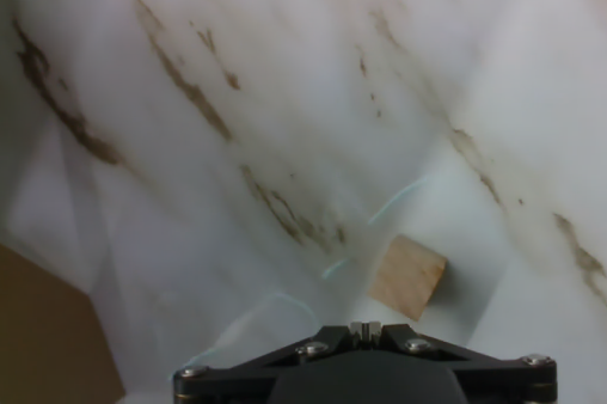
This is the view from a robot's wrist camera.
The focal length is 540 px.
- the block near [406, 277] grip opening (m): 0.030
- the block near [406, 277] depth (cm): 27.1
